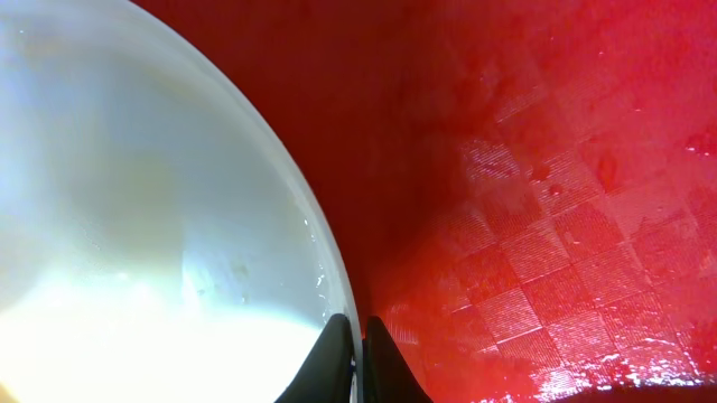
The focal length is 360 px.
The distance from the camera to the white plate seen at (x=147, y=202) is 10.4 centimetres.
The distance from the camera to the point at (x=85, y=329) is 11.9 centimetres.
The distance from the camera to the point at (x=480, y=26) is 7.8 centimetres.
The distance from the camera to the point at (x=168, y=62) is 9.3 centimetres.
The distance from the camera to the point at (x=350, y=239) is 9.6 centimetres.
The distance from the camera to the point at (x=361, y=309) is 10.0 centimetres.
